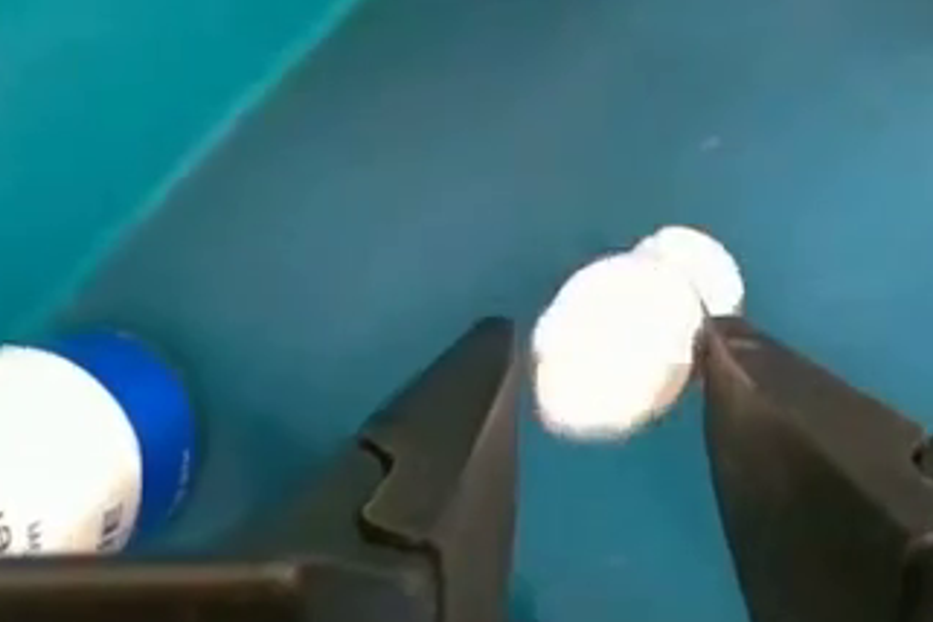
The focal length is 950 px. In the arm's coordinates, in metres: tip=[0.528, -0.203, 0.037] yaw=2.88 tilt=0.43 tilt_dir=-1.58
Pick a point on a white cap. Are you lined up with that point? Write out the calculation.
White cap: at (620, 321)
Going straight down, the gripper lands at: (618, 354)
Error right in the picture ≈ 0.000 m
Error up in the picture ≈ 0.003 m
Picture right, in the arm's axes = (cos(yaw), sin(yaw)) = (cos(2.88), sin(2.88)) = (-0.966, 0.259)
Picture up, in the arm's axes = (-sin(yaw), cos(yaw)) = (-0.259, -0.966)
Move = error right × picture right + error up × picture up = 0.000 × (-0.966, 0.259) + 0.003 × (-0.259, -0.966) = (-0.001, -0.003) m
Target = tip + move = (0.528, -0.203) + (-0.001, -0.003) = (0.527, -0.206) m
Distance to move = √((-0.001)² + (-0.003)²) = 0.003 m
Lined up (within 0.02 m)? 0.003 < 0.02, so yes
